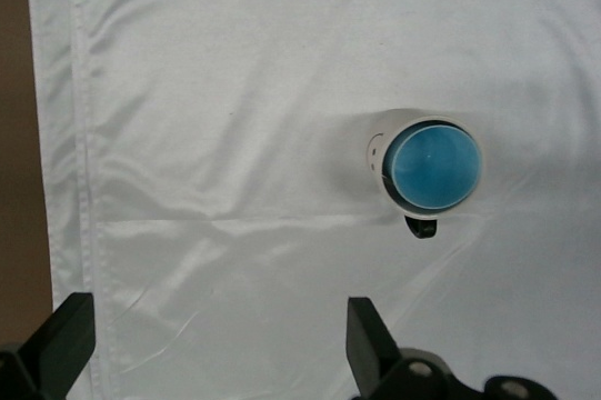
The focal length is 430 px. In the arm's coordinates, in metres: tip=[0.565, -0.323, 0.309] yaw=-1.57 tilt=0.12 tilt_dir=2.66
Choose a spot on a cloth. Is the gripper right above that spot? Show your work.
Cloth: at (227, 29)
Going straight down, the gripper lands at: (255, 155)
Offset right in the image ≈ -0.027 m
Offset up in the image ≈ 0.133 m
Image right, in the arm's axes = (cos(yaw), sin(yaw)) = (cos(-1.57), sin(-1.57)) = (0.001, -1.000)
Image up, in the arm's axes = (-sin(yaw), cos(yaw)) = (1.000, 0.001)
Move = offset right · image right + offset up · image up = -0.027 · (0.001, -1.000) + 0.133 · (1.000, 0.001) = (0.133, 0.027) m
Goal = tip + move = (0.565, -0.323) + (0.133, 0.027) = (0.698, -0.296) m
Distance to move = √(0.133² + 0.027²) = 0.136 m
Lined up (within 0.02 m)? 0.136 ≥ 0.02, so no
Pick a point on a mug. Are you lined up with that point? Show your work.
Mug: at (424, 157)
Going straight down, the gripper lands at: (255, 155)
Offset right in the image ≈ 0.151 m
Offset up in the image ≈ 0.015 m
Image right, in the arm's axes = (cos(yaw), sin(yaw)) = (cos(-1.57), sin(-1.57)) = (0.001, -1.000)
Image up, in the arm's axes = (-sin(yaw), cos(yaw)) = (1.000, 0.001)
Move = offset right · image right + offset up · image up = 0.151 · (0.001, -1.000) + 0.015 · (1.000, 0.001) = (0.015, -0.151) m
Goal = tip + move = (0.565, -0.323) + (0.015, -0.151) = (0.580, -0.474) m
Distance to move = √(0.015² + (-0.151)²) = 0.152 m
Lined up (within 0.02 m)? 0.152 ≥ 0.02, so no
